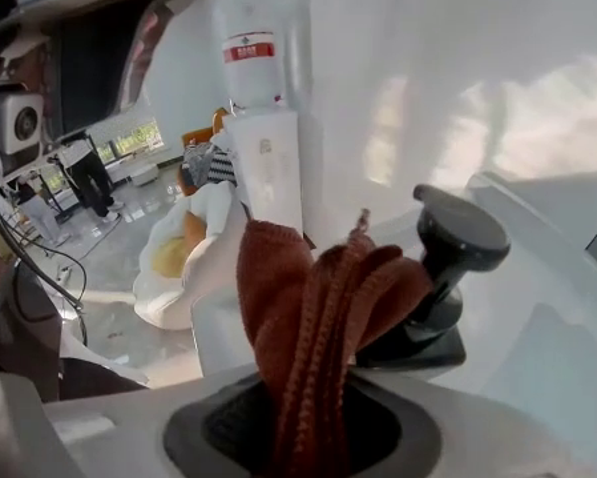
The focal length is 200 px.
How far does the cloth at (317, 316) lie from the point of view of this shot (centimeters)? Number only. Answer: 8.4
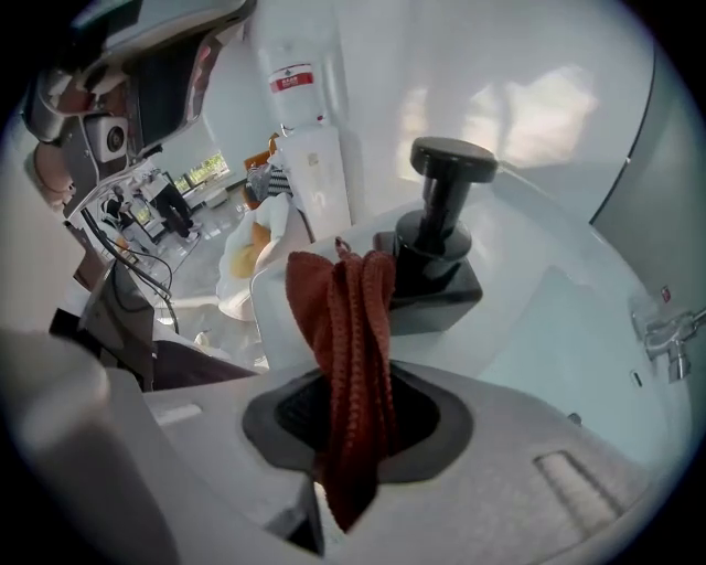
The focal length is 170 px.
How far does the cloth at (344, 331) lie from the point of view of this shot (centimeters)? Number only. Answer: 8.7
